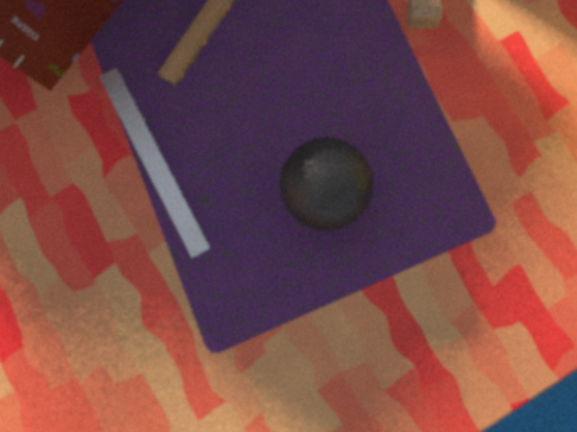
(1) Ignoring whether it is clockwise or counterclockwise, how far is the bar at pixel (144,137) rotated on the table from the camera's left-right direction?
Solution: 61 degrees
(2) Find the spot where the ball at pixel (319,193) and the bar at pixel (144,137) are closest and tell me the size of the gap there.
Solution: 6 cm
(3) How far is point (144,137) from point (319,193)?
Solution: 13 cm
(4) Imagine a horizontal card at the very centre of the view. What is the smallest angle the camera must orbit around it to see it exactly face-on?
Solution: 7 degrees
